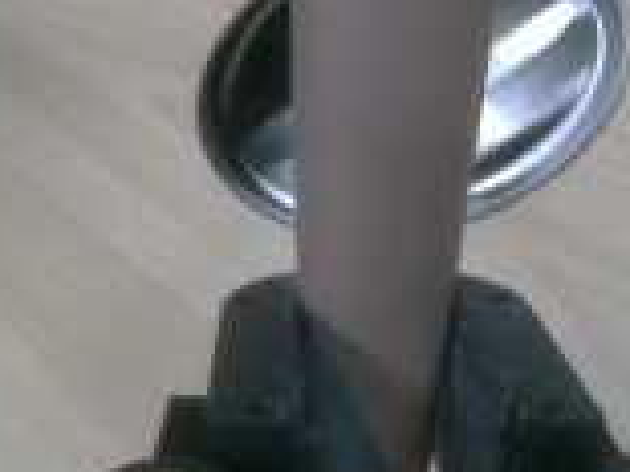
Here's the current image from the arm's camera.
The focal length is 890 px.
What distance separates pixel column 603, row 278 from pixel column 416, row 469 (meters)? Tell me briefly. Taking depth into account, pixel column 603, row 278 and pixel column 416, row 469 are 0.168 m apart.
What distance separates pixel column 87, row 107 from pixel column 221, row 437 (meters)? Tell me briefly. Taking depth into account, pixel column 87, row 107 and pixel column 221, row 437 are 0.290 m apart.
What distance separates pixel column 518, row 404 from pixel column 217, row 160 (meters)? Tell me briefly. Taking depth into account, pixel column 518, row 404 and pixel column 217, row 160 are 0.241 m apart.
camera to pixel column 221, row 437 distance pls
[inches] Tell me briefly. The estimated depth of pixel column 221, row 437 from the camera is 2.8 in.
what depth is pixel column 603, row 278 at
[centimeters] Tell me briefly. Looking through the camera, pixel column 603, row 278 is about 24.6 cm away.
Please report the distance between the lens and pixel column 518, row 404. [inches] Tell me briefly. From the lens, pixel column 518, row 404 is about 2.9 in away.
